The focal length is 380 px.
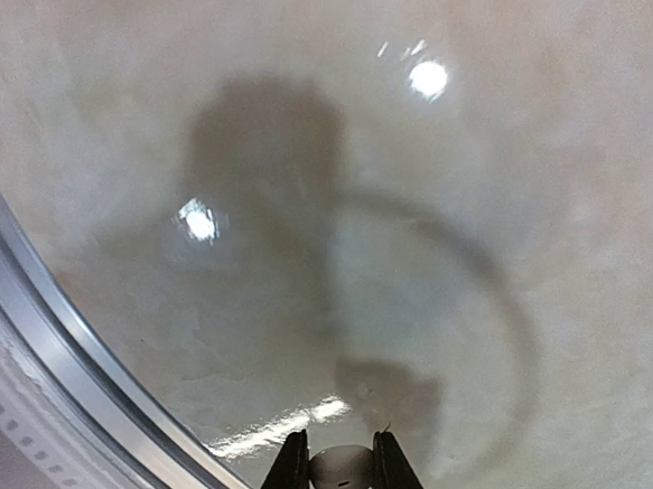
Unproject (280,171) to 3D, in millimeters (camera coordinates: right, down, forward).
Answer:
(-12, -18, 94)

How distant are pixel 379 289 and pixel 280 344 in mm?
34

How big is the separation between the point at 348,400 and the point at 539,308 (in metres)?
0.066

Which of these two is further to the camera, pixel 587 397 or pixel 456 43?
pixel 587 397

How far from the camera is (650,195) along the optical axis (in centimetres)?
8.8

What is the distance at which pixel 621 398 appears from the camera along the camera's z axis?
113 millimetres

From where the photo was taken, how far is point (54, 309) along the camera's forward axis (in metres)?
0.113

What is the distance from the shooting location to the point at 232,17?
82mm

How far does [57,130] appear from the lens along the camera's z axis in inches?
3.66

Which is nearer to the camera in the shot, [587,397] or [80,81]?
[80,81]

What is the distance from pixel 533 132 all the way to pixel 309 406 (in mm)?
106

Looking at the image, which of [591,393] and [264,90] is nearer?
[264,90]

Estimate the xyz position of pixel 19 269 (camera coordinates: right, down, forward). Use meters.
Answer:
(-0.113, 0.008, 0.109)

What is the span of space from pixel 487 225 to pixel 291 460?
0.076 meters

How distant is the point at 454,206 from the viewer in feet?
0.310

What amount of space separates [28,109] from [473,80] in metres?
0.131

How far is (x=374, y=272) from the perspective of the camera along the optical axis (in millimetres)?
101

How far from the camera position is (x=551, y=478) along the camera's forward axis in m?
0.128

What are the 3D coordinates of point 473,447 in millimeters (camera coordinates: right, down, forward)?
(54, 75, 121)

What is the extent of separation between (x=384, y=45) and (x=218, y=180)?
0.054 m

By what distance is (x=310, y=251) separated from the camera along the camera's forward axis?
0.100m
